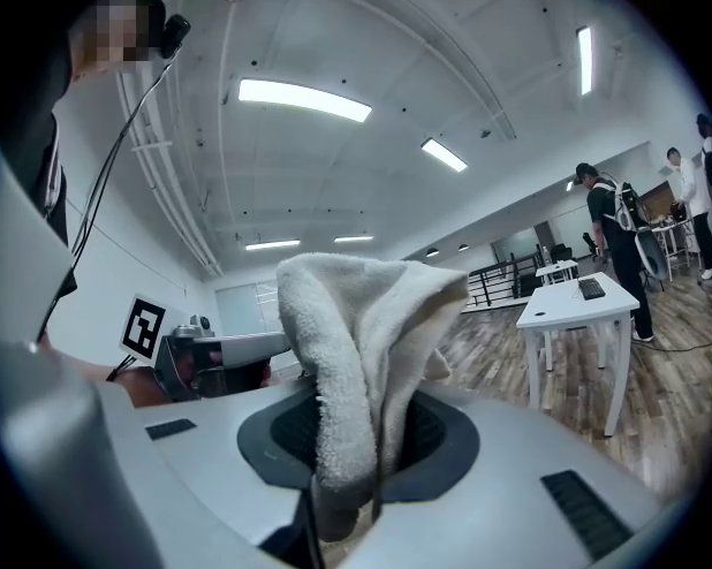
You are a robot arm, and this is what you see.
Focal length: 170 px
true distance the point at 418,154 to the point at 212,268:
16.8 feet
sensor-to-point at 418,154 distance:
9.9 feet
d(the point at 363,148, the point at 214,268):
13.2 feet
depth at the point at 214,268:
11.0 feet
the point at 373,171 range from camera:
11.1 feet
